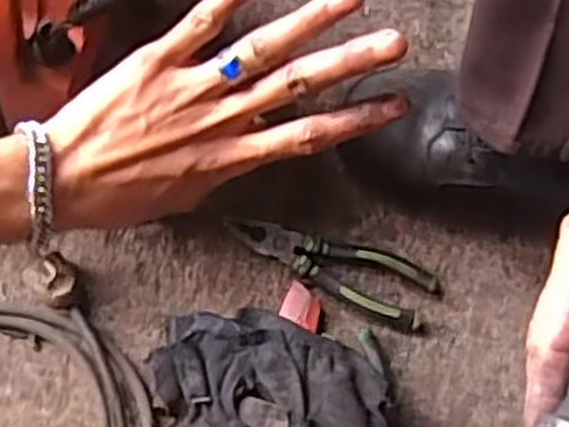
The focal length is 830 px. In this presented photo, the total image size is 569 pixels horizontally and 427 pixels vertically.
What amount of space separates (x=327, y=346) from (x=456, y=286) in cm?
12.3

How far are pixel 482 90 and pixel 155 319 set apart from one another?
0.307 m

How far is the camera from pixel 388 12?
2.443ft

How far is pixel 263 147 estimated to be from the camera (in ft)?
1.301

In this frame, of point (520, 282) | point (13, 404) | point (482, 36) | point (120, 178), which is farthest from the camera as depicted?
point (520, 282)

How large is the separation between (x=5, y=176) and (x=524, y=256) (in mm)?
471

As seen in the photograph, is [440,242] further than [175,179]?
Yes

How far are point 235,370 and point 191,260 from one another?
9.9 centimetres

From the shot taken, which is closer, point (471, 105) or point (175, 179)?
point (175, 179)

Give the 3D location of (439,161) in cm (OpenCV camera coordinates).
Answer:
(11.8, -4.0, 65.4)

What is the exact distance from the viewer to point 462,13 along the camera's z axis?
746 millimetres

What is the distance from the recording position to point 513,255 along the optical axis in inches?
27.84

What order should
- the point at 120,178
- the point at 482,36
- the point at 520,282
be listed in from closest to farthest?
the point at 120,178, the point at 482,36, the point at 520,282

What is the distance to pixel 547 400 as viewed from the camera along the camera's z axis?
35.7 centimetres

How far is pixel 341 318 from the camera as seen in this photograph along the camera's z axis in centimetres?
68.3

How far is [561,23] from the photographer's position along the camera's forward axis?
1.648 ft

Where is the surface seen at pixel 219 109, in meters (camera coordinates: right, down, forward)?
(-0.031, -0.049, 0.389)

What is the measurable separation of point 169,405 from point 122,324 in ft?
0.246

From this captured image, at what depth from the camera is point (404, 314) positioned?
68.1cm

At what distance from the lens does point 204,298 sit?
0.676m

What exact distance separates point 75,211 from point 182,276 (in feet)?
0.950

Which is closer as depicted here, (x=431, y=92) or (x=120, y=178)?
(x=120, y=178)

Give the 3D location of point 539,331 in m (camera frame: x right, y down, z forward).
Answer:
(0.106, 0.049, 0.358)
